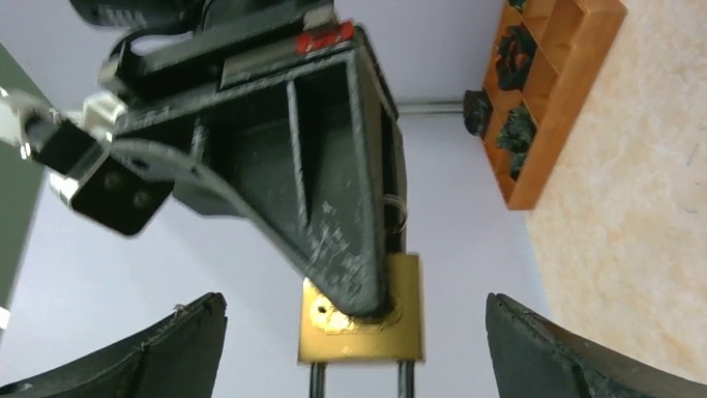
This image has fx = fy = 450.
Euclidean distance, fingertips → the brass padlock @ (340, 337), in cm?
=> From the end effector fingertips to the brass padlock @ (340, 337) it is 2.7 cm.
